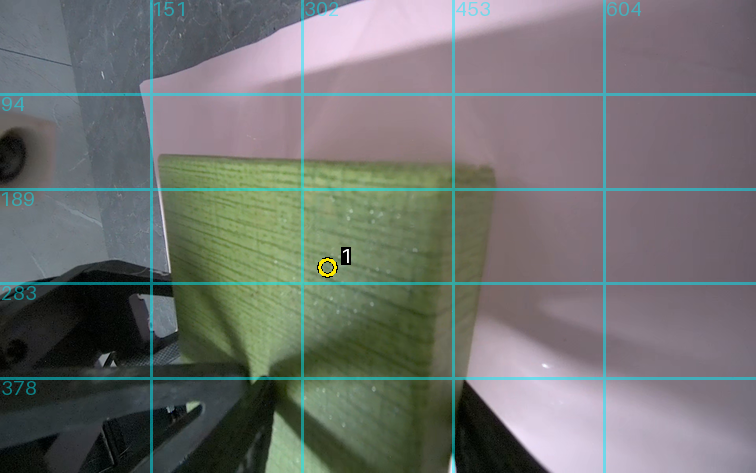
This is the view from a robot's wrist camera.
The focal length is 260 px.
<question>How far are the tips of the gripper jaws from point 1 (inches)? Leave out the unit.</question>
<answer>2.0</answer>
